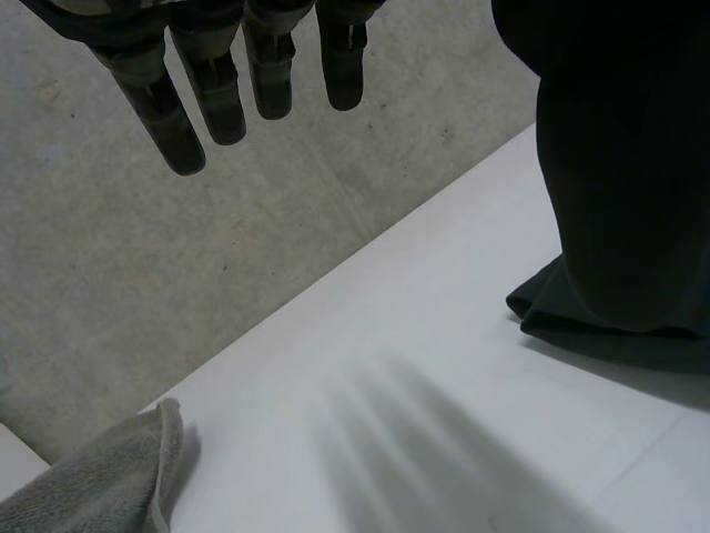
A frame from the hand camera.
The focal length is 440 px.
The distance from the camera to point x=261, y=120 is 63 centimeters.
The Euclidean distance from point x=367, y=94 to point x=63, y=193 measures 45 centimeters.
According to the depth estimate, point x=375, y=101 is 68 centimeters from the camera.
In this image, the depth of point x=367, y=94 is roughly 68 centimeters.
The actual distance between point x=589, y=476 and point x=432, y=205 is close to 54 centimeters.
